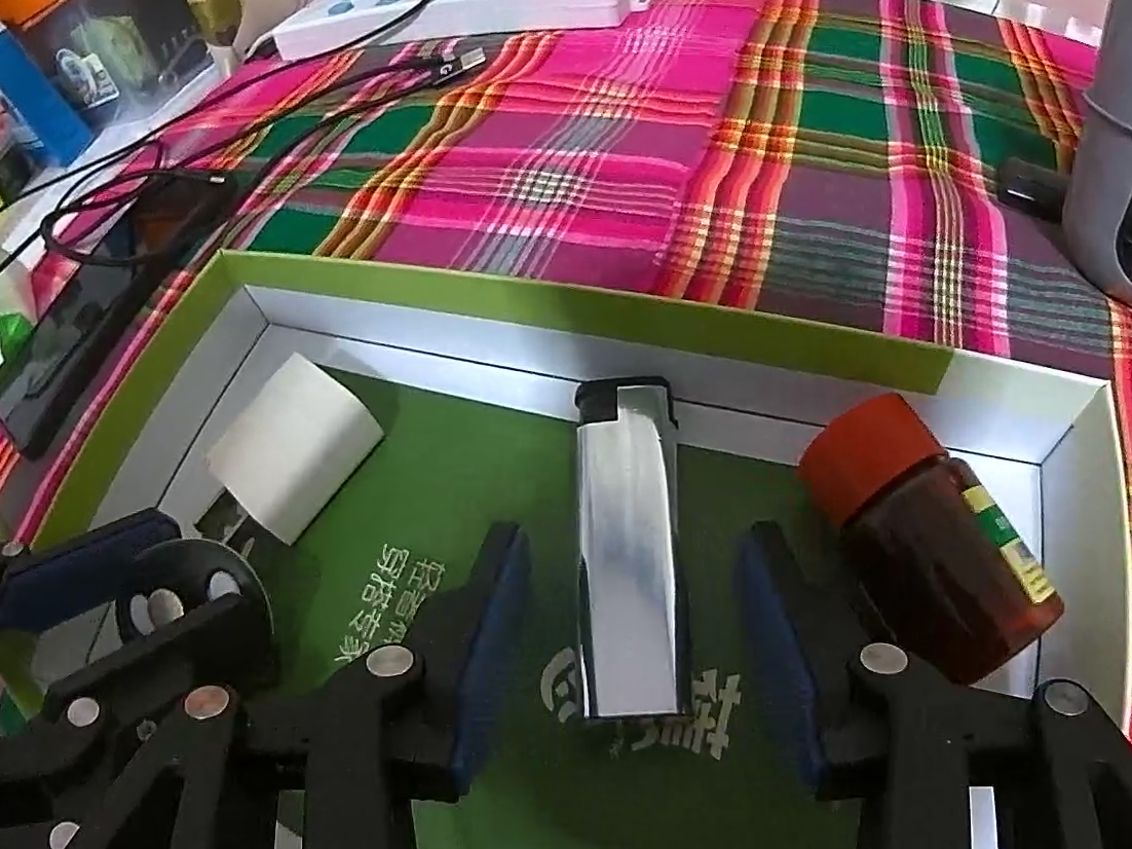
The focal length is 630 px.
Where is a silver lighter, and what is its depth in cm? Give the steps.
Position in the image: (628, 544)
Edge pixels: (578, 550), (676, 547)
Span in the image = sqrt((676 - 578)^2 + (550 - 547)^2) = 98 px
True span: about 2.0 cm
Depth = focal length * true span / span in the image = 630 * 2.0 / 98 = 12.9 cm
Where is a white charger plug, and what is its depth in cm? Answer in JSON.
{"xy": [295, 445], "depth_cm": 13.4}
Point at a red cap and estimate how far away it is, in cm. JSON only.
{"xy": [872, 458], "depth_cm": 11.0}
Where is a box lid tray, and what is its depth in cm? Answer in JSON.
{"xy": [532, 291], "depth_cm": 13.7}
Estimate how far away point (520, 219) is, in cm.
20.4
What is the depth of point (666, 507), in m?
0.128
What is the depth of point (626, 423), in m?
0.139
